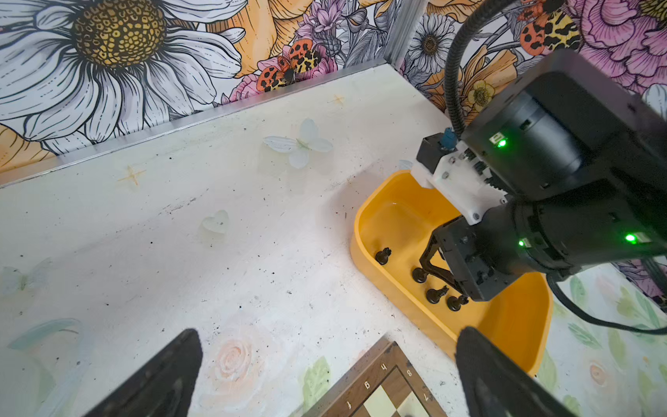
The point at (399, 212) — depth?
about 423 millimetres
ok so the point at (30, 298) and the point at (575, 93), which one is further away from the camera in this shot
the point at (30, 298)
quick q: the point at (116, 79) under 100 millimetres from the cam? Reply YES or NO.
NO
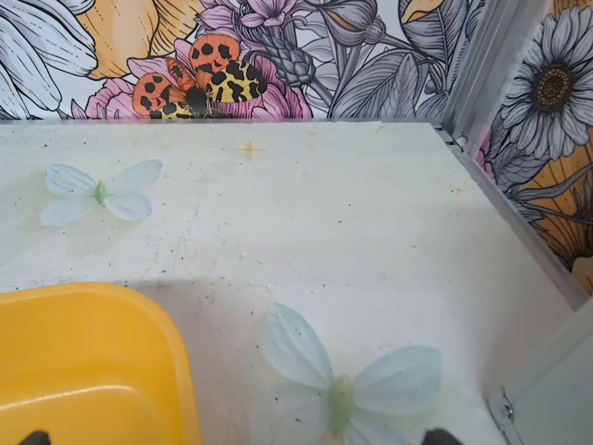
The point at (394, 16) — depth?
about 414 millimetres
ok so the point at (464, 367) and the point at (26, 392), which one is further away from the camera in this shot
the point at (464, 367)
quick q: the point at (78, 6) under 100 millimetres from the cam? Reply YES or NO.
NO
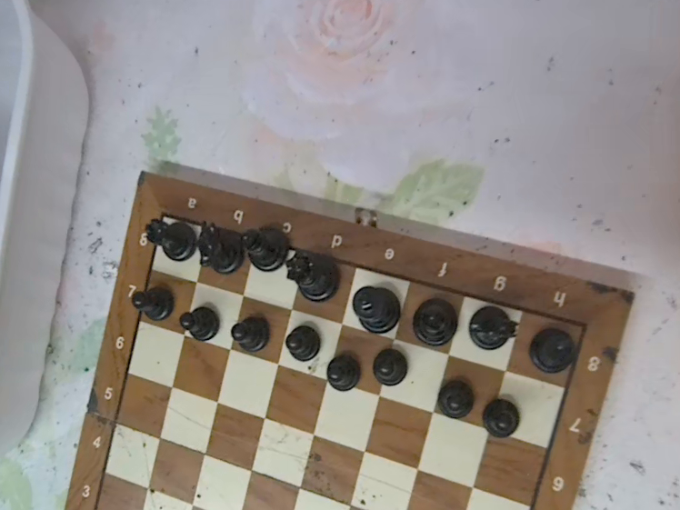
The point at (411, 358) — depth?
about 278 millimetres
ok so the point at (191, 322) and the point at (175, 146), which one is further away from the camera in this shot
the point at (175, 146)
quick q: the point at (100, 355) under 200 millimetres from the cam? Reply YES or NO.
NO
